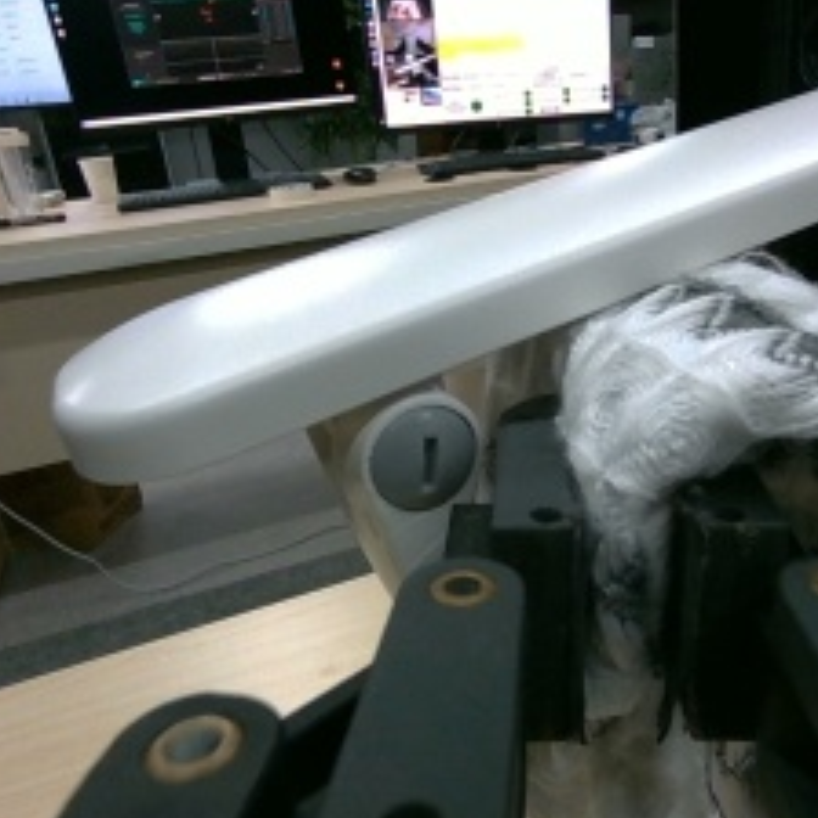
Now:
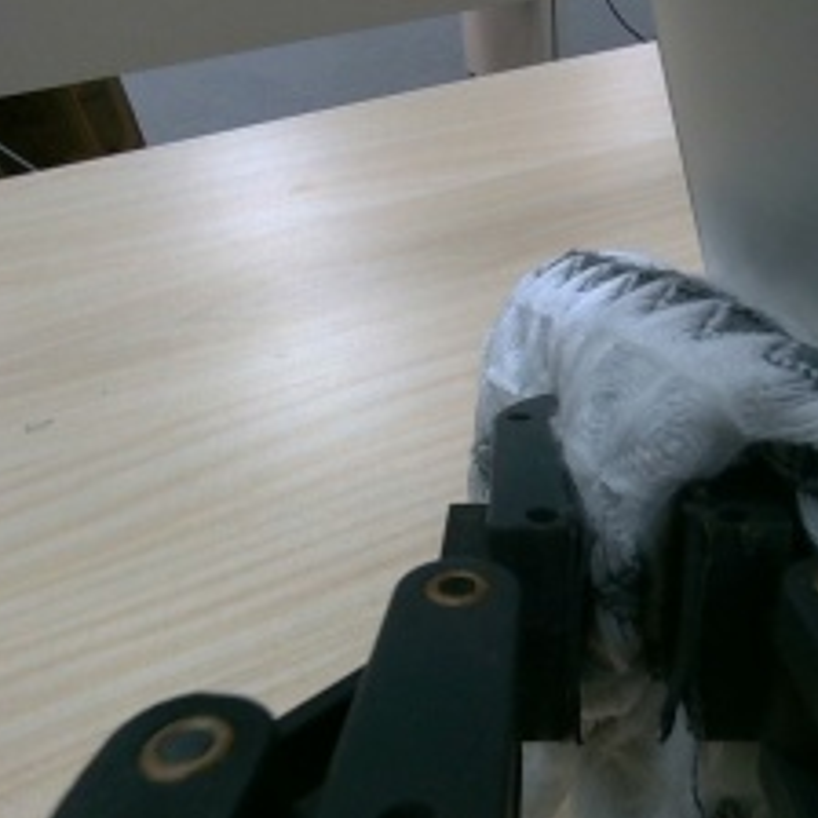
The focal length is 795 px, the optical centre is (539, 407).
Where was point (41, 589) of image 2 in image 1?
out of view
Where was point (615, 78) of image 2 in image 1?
hidden
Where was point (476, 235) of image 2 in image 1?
hidden
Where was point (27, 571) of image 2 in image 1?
out of view
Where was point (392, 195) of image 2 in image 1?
hidden
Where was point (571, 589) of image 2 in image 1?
on the gripper
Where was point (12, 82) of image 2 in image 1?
[33, 458]
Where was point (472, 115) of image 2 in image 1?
hidden
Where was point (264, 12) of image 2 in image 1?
hidden
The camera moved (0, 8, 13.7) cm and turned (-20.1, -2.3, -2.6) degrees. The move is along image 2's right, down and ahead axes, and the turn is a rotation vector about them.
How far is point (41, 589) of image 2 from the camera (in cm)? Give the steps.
Same point in image 1: out of view, so can't triangulate
Depth by eye ≈ 20.8 cm
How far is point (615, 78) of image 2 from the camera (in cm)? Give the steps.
Same point in image 1: hidden, so can't triangulate
Depth by eye ≈ 43.9 cm
